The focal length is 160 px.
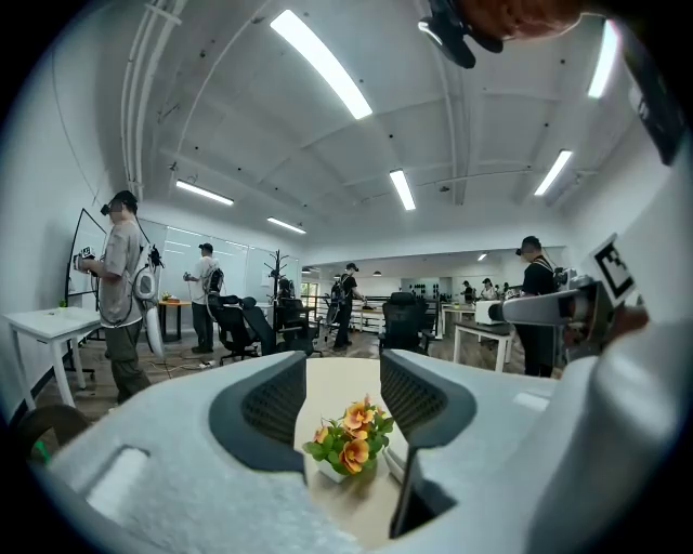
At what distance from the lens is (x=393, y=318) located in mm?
2042

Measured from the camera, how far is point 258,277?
4.451 metres

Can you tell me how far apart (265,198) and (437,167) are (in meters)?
4.155

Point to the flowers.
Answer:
[349, 438]

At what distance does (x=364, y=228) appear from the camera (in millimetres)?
4857

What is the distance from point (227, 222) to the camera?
3.716 meters

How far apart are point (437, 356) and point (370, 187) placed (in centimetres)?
393.2

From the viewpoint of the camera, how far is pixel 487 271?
418.1cm

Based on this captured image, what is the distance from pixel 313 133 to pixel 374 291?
481.9 centimetres

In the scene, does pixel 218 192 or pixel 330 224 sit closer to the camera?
pixel 218 192

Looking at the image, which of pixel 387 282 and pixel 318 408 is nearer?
pixel 318 408

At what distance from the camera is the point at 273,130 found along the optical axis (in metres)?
2.070

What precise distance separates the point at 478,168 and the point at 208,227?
6.075 m

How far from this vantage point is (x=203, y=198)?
308.3cm

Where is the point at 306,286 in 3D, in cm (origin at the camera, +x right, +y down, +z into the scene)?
(-151.2, 46.2, 616.3)

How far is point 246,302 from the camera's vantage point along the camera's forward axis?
5.810 feet

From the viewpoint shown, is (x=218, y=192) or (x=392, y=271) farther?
(x=392, y=271)

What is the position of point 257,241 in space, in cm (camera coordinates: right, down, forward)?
(-265.5, -96.8, 447.5)
